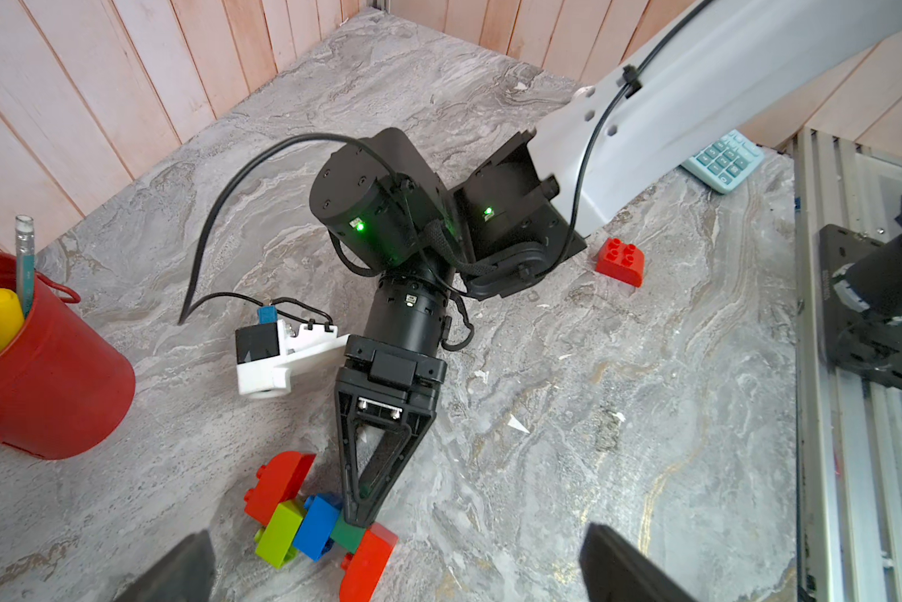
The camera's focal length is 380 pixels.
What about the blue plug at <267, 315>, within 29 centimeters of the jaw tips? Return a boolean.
True
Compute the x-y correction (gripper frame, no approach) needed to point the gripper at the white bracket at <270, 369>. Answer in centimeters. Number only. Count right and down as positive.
[-8.6, 5.3]
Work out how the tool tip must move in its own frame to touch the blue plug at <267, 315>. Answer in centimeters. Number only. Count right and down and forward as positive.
[-9.6, 3.2, 19.4]
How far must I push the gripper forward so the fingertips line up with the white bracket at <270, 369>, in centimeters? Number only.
15.7
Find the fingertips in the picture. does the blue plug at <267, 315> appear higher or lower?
Higher
